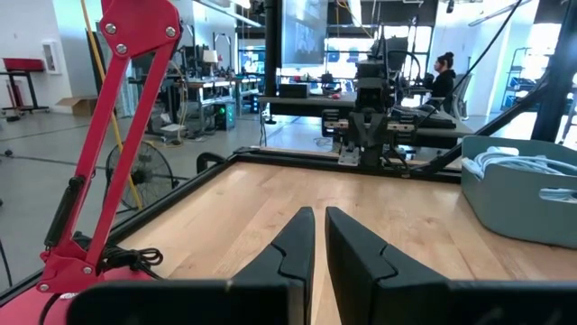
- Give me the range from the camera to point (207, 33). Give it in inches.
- Approx. 211.4 in.
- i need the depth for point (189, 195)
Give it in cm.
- Approx. 60.5 cm.
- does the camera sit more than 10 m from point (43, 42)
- Nope.
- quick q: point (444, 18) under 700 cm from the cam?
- Yep.
